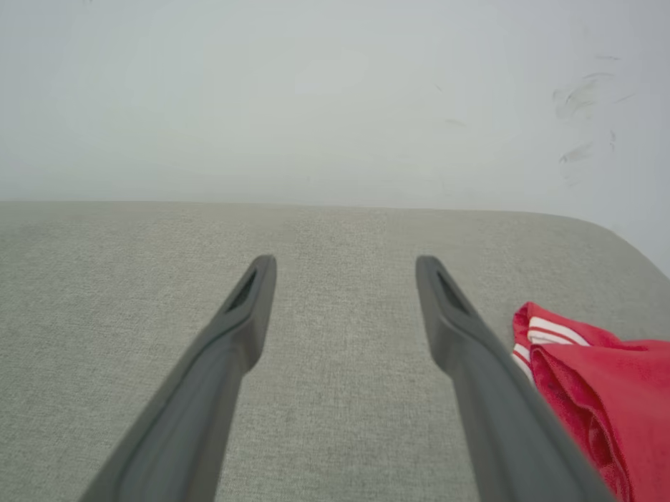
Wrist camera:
| viewer distance to the spot at pixel (587, 152) | 545 mm |
| depth at the spot at pixel (581, 292) | 306 mm |
| the spot at pixel (663, 147) z distance from camera | 527 mm |
